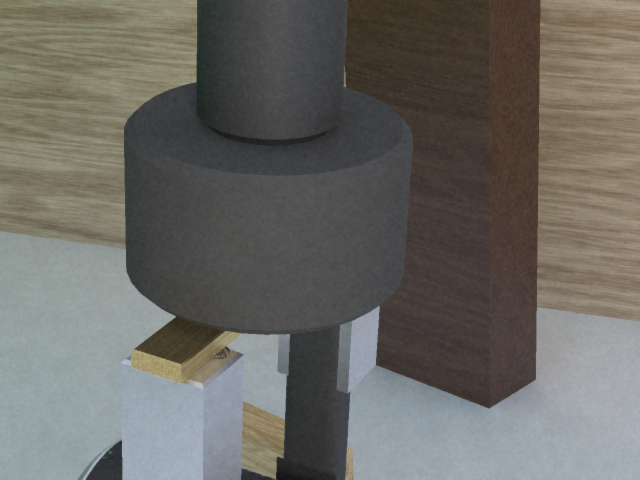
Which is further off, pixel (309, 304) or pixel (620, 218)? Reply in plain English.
Pixel (620, 218).
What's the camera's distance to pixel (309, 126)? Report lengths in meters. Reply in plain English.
Its depth is about 0.40 m.
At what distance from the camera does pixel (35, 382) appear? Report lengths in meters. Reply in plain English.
Somewhere near 2.77 m.
